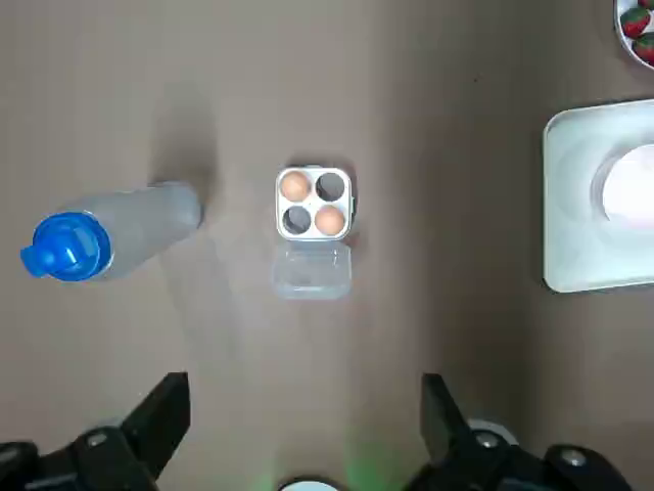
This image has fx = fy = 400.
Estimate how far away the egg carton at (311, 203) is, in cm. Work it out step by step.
Physical size: about 10.9 cm
Edges: (276, 203), (354, 203)
Apparent size = 354 - 276 = 78 px
Distance = focal length * physical size / apparent size = 400 * 10.9 / 78 = 55.9 cm
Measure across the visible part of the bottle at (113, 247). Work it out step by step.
Physical size: about 8.5 cm
Edges: (104, 195), (119, 276)
Apparent size = sqrt((119 - 104)^2 + (276 - 195)^2) = 82 px
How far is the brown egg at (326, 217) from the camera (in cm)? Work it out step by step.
Physical size: about 4.1 cm
Edges: (319, 210), (340, 231)
Apparent size = sqrt((340 - 319)^2 + (231 - 210)^2) = 30 px
Distance = focal length * physical size / apparent size = 400 * 4.1 / 30 = 54.7 cm
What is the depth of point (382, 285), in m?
0.613
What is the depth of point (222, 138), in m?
0.565
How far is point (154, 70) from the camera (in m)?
0.544
